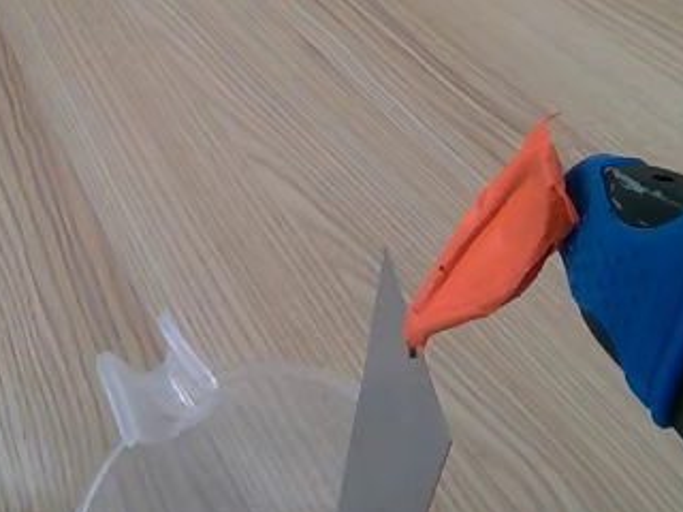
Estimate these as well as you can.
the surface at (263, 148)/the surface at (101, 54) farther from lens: the surface at (101, 54)
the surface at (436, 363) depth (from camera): 32.1 cm
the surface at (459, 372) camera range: 31.7 cm
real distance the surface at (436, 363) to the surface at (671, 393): 22.3 cm
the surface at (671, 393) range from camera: 9.9 cm
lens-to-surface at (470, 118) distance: 38.6 cm
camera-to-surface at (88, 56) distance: 47.6 cm
